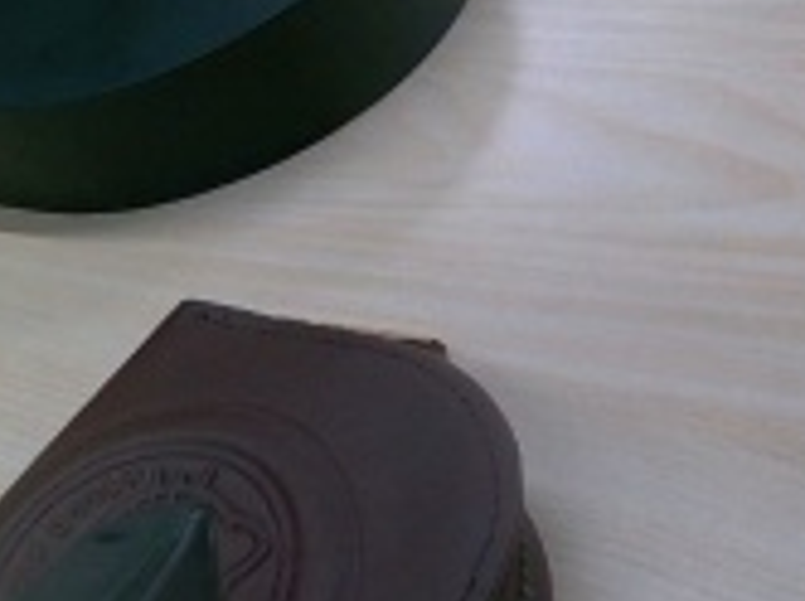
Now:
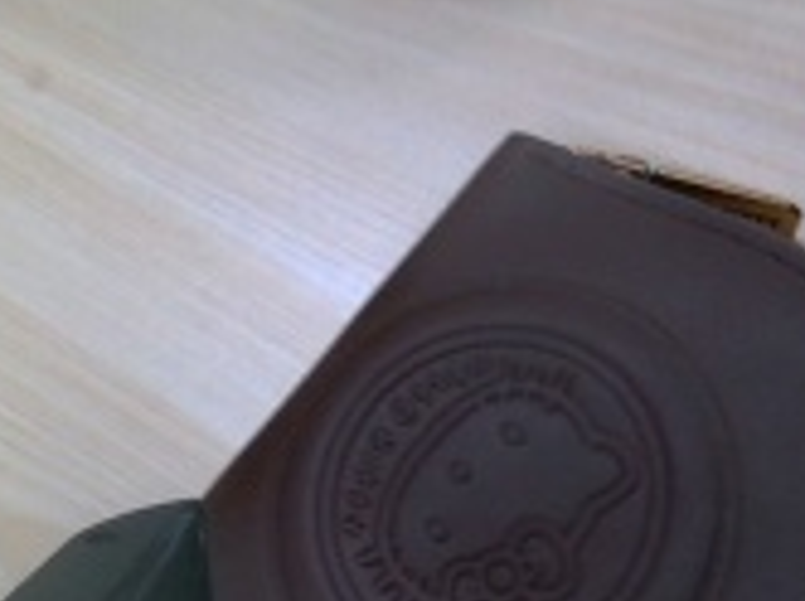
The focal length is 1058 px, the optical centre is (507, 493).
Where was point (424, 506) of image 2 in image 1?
out of view
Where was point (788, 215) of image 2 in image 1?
[428, 344]
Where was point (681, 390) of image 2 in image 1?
[311, 469]
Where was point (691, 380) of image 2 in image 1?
[320, 460]
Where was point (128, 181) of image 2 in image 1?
out of view
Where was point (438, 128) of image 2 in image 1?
hidden
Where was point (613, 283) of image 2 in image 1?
[255, 396]
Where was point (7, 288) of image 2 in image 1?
out of view
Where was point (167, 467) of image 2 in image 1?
out of view
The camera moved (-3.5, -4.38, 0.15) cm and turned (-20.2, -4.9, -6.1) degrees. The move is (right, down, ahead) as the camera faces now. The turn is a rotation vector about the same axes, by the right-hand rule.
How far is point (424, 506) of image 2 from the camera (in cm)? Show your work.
In image 1: out of view, so can't triangulate
Depth by eye ~ 14.5 cm
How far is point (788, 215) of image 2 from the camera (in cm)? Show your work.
In image 1: (428, 344)
Lens distortion: small
Corrected for the turn = (428, 344) rotated by (20.2, 4.9, 6.1) degrees = (555, -77)
Disparity in y = -77 - 215 = -292 px
Pixels from centre = -77 - 493 = -570 px
Depth = (focal length * move down - pixels from centre * move ahead) / disparity = (1058 * (-4.38) - (-570) * 0.15) / (-292) = (-4634.04 - (-85.5)) / (-292) = -4548.54 / (-292) = 15.6 cm
